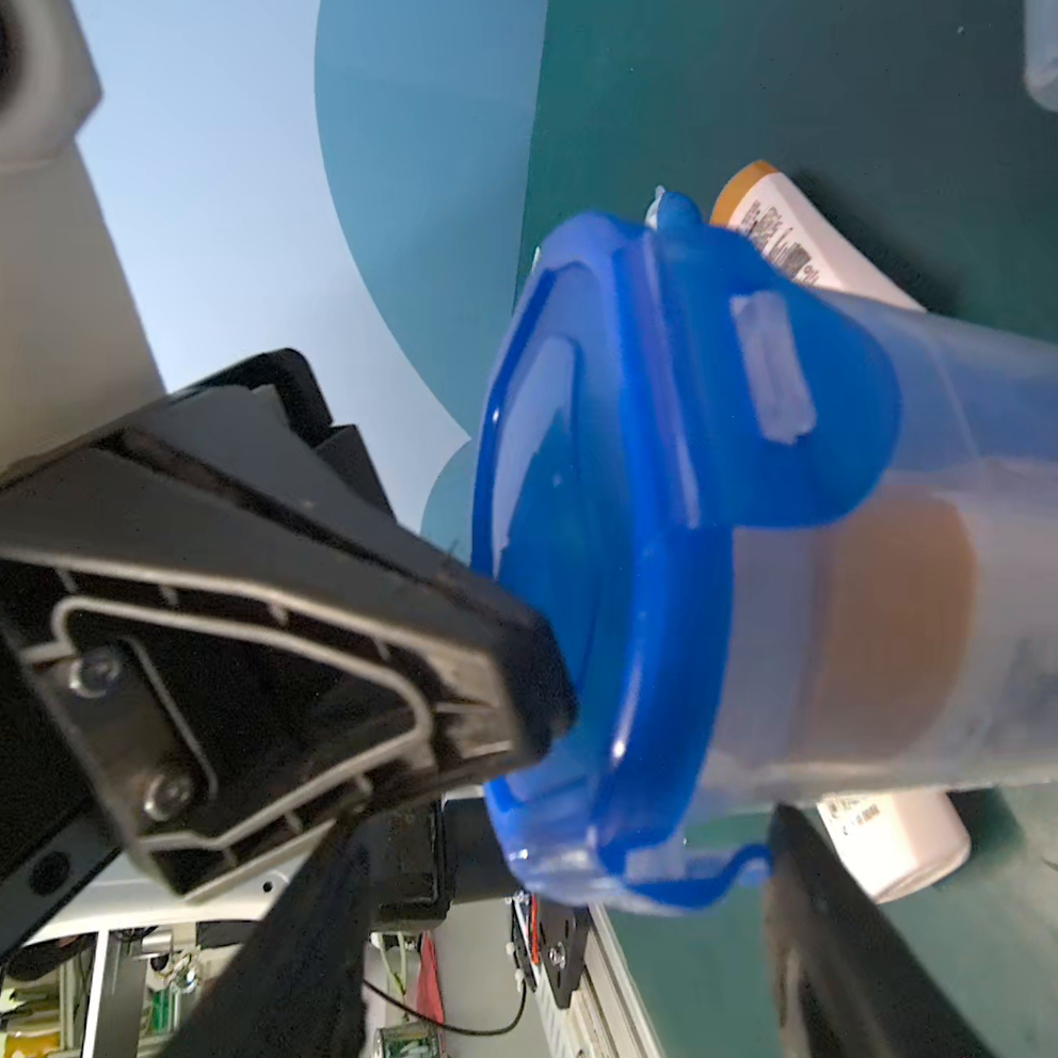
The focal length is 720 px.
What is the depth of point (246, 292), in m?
0.672
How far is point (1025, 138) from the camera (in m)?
0.195
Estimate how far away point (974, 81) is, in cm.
21.2
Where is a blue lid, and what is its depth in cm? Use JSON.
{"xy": [694, 401], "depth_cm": 8.3}
